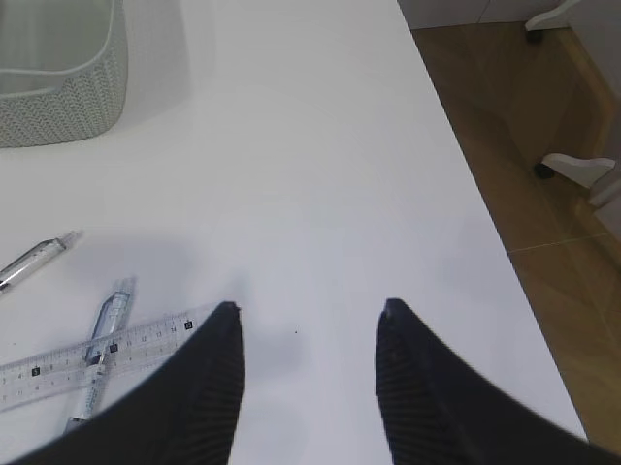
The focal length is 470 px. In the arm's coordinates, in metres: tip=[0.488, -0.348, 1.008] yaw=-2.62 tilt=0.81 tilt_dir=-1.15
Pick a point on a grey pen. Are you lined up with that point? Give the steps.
Grey pen: pixel (114, 309)
Spot straight below the gripper: (266, 371)
Error right in the image ≈ -0.106 m
Error up in the image ≈ 0.042 m
Image right, in the arm's axes = (cos(yaw), sin(yaw)) = (cos(-2.62), sin(-2.62)) = (-0.867, -0.498)
Image up, in the arm's axes = (-sin(yaw), cos(yaw)) = (0.498, -0.867)
Move = error right * image right + error up * image up = -0.106 * (-0.867, -0.498) + 0.042 * (0.498, -0.867) = (0.113, 0.016) m
New position = tip + move = (0.488, -0.348) + (0.113, 0.016) = (0.601, -0.332) m
Distance to move = sqrt(0.113^2 + 0.016^2) = 0.114 m
Lined up (within 0.02 m)? 0.114 >= 0.02, so no
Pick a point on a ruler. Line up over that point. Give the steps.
Ruler: pixel (52, 373)
Spot straight below the gripper: (266, 371)
Error right in the image ≈ -0.138 m
Error up in the image ≈ 0.001 m
Image right, in the arm's axes = (cos(yaw), sin(yaw)) = (cos(-2.62), sin(-2.62)) = (-0.867, -0.498)
Image up, in the arm's axes = (-sin(yaw), cos(yaw)) = (0.498, -0.867)
Move = error right * image right + error up * image up = -0.138 * (-0.867, -0.498) + 0.001 * (0.498, -0.867) = (0.120, 0.068) m
New position = tip + move = (0.488, -0.348) + (0.120, 0.068) = (0.608, -0.280) m
Distance to move = sqrt(0.120^2 + 0.068^2) = 0.138 m
Lined up before moving (within 0.02 m)? 0.138 >= 0.02, so no
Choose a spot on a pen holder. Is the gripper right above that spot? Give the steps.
Pen holder: pixel (63, 47)
Spot straight below the gripper: (266, 371)
Error right in the image ≈ -0.189 m
Error up in the image ≈ 0.285 m
Image right, in the arm's axes = (cos(yaw), sin(yaw)) = (cos(-2.62), sin(-2.62)) = (-0.867, -0.498)
Image up, in the arm's axes = (-sin(yaw), cos(yaw)) = (0.498, -0.867)
Move = error right * image right + error up * image up = -0.189 * (-0.867, -0.498) + 0.285 * (0.498, -0.867) = (0.306, -0.153) m
New position = tip + move = (0.488, -0.348) + (0.306, -0.153) = (0.794, -0.501) m
Distance to move = sqrt(0.306^2 + (-0.153)^2) = 0.342 m
Lined up (within 0.02 m)? 0.342 >= 0.02, so no
